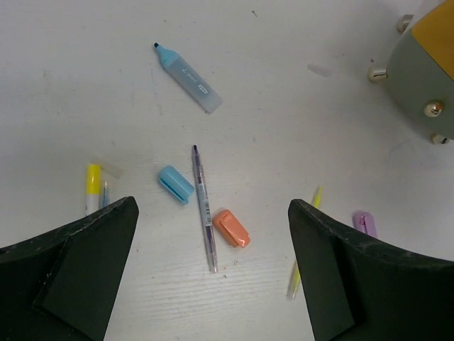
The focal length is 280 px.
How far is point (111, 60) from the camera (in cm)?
31.1
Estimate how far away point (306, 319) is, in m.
0.34
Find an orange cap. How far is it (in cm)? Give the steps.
Position in the image: (225, 223)
Opposite edges: (218, 213), (245, 246)
Size in pixels = √((245 − 218)² + (246 − 213)²) = 43 px
True size ≈ 4.7 cm
Distance from the camera = focal length × true size ÷ size in pixels = 280 × 4.7 ÷ 43 = 30.6 cm
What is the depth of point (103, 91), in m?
0.30
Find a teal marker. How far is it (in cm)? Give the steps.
Position in the image: (174, 64)
Opposite edges: (154, 44), (217, 107)
Size in pixels = √((217 − 154)² + (107 − 44)²) = 89 px
True size ≈ 10.2 cm
Distance from the camera = focal length × true size ÷ size in pixels = 280 × 10.2 ÷ 89 = 32.1 cm
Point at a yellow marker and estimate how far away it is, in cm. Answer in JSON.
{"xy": [294, 277], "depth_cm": 34.2}
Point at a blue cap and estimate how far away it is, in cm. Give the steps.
Position in the image: (172, 180)
Opposite edges: (161, 170), (189, 196)
Size in pixels = √((189 − 161)² + (196 − 170)²) = 38 px
True size ≈ 4.0 cm
Distance from the camera = focal length × true size ÷ size in pixels = 280 × 4.0 ÷ 38 = 29.5 cm
